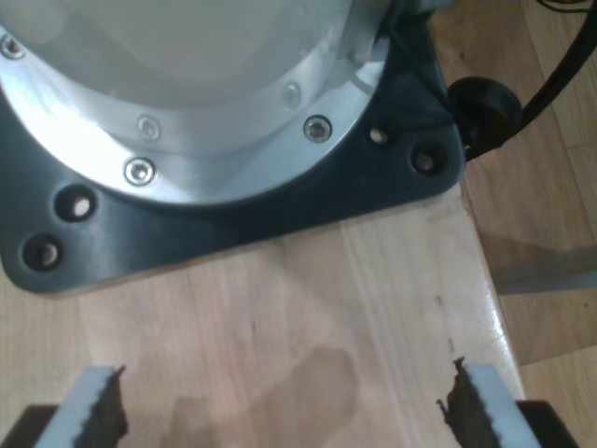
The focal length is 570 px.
**Question:** From this vantage point, how far off is the point at column 201, row 356? [inches]
**Answer:** 7 inches.

**Question:** From the wooden tabletop at column 308, row 317, how far is the point at column 173, row 91? [inches]
**Answer:** 4 inches.

**Question:** Any idea how far the point at column 299, row 390 is from the point at column 315, row 311? [inches]
**Answer:** 1 inch.

**Question:** depth of the wooden tabletop at column 308, row 317
[inches]
**Answer:** 7 inches.

**Question:** distance from camera to the point at column 315, row 311? [inches]
**Answer:** 7 inches.

